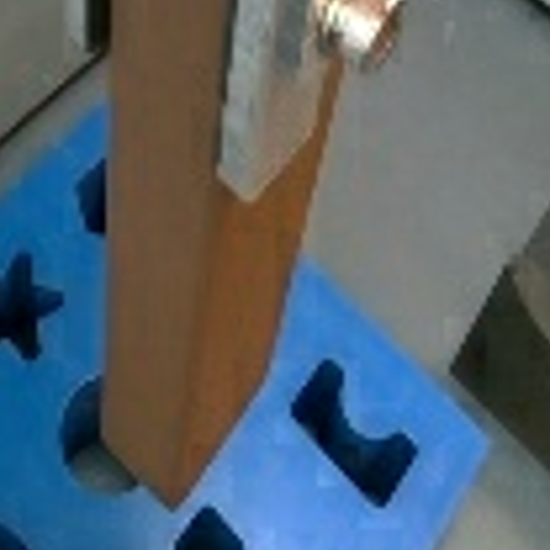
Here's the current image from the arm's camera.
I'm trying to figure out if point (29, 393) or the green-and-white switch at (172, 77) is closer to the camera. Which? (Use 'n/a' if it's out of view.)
n/a

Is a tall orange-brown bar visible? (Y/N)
Y

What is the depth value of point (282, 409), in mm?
about 374 millimetres

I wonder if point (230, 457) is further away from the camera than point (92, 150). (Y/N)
N

